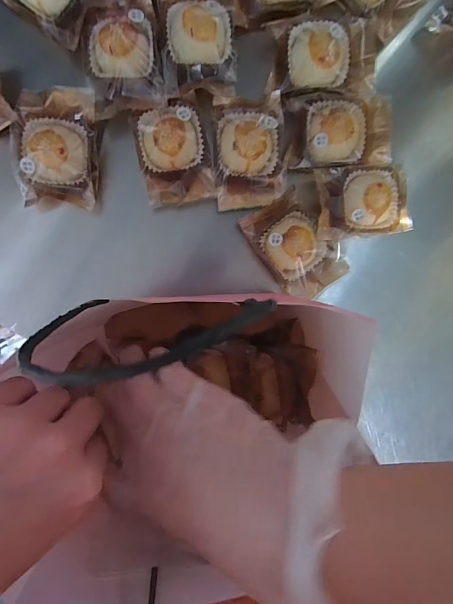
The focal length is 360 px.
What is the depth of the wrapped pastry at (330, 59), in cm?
38.0
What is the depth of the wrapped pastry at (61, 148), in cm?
38.5
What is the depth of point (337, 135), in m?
0.376
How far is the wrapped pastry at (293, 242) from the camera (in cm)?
40.1
